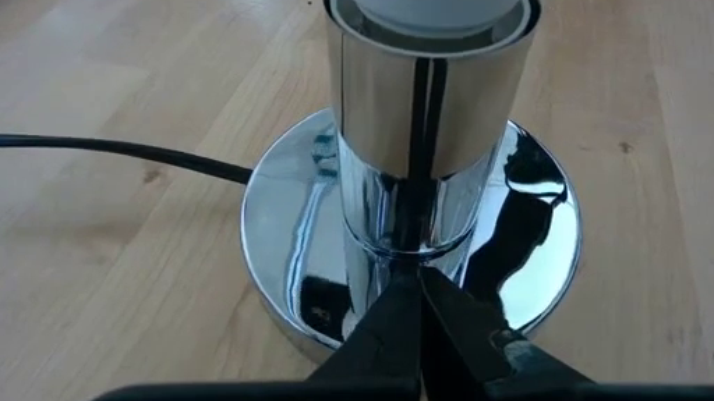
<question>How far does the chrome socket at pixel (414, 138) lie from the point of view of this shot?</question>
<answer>Approximately 8.2 centimetres.</answer>
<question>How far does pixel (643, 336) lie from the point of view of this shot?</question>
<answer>Approximately 12.0 centimetres.</answer>
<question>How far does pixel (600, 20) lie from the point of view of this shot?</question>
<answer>Approximately 21.4 centimetres.</answer>
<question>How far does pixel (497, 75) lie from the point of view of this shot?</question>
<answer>Approximately 7.5 centimetres.</answer>
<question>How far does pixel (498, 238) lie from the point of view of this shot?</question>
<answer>Approximately 12.4 centimetres.</answer>
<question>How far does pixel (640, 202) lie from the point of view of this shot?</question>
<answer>Approximately 14.7 centimetres.</answer>
